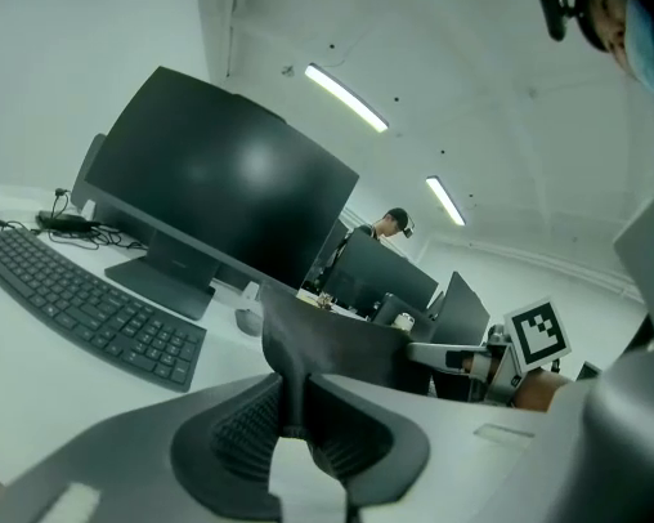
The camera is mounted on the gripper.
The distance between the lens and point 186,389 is 14.9 centimetres.
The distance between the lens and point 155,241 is 33.6 centimetres.
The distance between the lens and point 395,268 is 103.0 centimetres.
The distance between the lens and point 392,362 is 20.0 centimetres.
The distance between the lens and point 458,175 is 300.7 centimetres.
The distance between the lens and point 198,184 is 30.9 centimetres.
